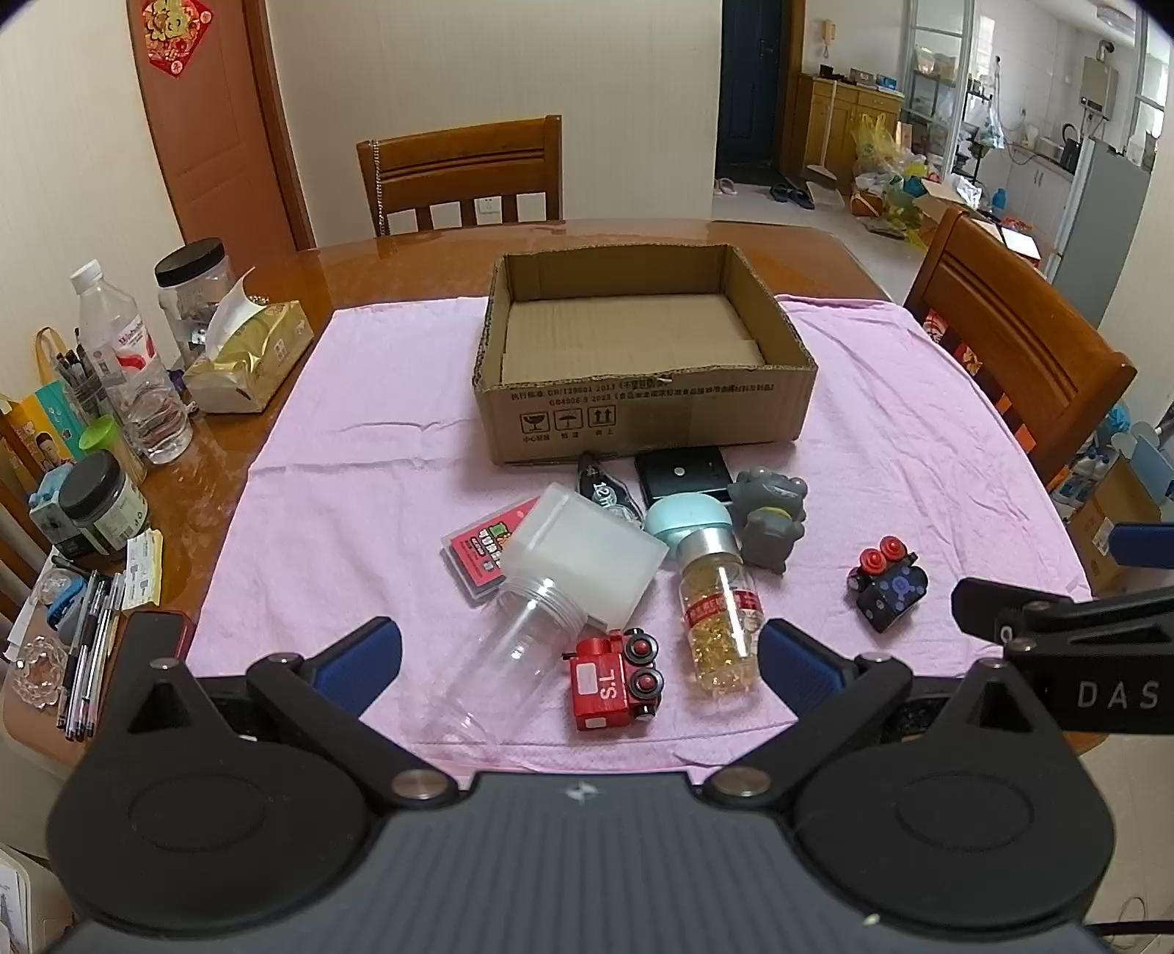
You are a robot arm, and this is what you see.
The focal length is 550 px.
**Question:** Exceeds 100 mm in width: the white container near column 596, row 558?
**Answer:** Nope

**Question:** I need the length of the white container near column 596, row 558. Use a full sentence.
**Answer:** The object referred to as the white container near column 596, row 558 is roughly 81 mm long.

**Question:** how far is it the white container near column 596, row 558 to the box near column 609, row 349
Use a full sentence.
**Answer:** The box near column 609, row 349 lies at a distance from the white container near column 596, row 558 of about 257 mm.

**Question:** From where this photo was taken, how far away is the box near column 609, row 349? Use a full sentence.
**Answer:** The distance from the camera to the box near column 609, row 349 is 501 mm.

